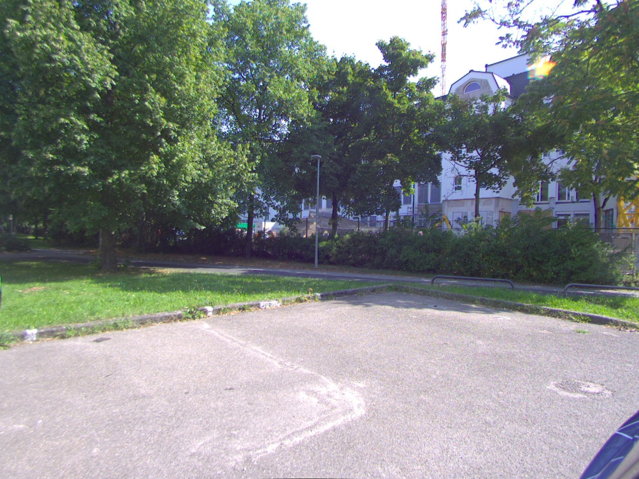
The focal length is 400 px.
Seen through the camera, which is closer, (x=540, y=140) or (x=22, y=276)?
(x=22, y=276)

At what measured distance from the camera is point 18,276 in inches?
438

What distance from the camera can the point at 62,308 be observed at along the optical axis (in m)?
6.32

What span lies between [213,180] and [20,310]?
6.44 metres

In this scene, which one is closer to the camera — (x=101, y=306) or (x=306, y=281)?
(x=101, y=306)

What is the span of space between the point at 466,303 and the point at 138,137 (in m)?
9.13

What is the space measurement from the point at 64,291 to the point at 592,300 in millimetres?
11093

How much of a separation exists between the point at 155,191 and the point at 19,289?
12.4 ft

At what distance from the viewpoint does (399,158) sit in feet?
53.2

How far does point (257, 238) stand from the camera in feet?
70.0

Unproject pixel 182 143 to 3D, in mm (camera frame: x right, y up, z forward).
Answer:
(-3853, 2596, 11011)

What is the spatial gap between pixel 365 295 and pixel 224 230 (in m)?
15.0

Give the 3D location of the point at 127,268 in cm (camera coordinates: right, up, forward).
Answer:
(-700, -102, 1426)

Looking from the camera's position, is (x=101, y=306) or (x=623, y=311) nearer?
(x=101, y=306)

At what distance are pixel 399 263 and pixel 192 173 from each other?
8743mm

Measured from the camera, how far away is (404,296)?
915cm

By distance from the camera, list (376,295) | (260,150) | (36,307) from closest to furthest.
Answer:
1. (36,307)
2. (376,295)
3. (260,150)

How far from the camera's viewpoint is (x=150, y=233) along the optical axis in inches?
982

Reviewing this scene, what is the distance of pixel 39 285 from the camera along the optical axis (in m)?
9.09

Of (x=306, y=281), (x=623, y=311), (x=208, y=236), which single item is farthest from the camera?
(x=208, y=236)

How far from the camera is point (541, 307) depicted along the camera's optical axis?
775 cm

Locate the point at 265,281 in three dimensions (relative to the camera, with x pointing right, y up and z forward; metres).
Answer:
(-1.46, -1.09, 10.77)

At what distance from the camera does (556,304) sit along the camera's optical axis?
778cm
